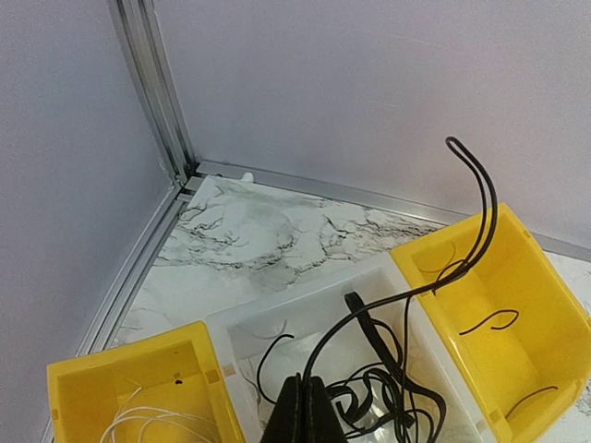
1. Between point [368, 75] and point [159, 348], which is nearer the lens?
point [159, 348]
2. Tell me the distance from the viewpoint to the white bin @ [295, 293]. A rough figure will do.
18 cm
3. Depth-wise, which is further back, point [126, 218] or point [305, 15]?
point [126, 218]
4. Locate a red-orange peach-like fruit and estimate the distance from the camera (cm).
No red-orange peach-like fruit in view, so I can't say.
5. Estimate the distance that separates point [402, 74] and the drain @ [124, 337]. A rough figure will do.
The camera can't see the drain from here.
